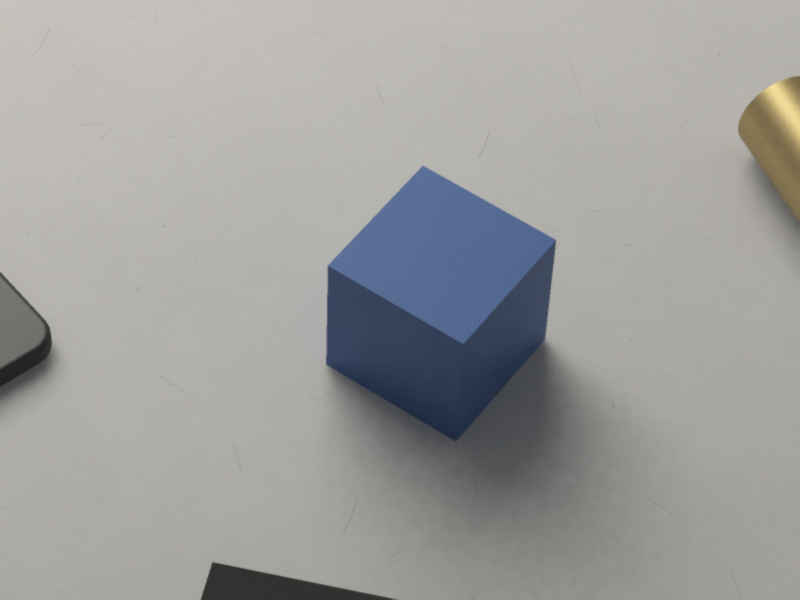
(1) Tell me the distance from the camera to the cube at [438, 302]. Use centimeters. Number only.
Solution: 92.1
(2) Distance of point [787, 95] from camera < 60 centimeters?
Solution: No.
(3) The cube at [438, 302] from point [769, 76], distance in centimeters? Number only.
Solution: 19.7
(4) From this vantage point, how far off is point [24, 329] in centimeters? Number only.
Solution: 96.5
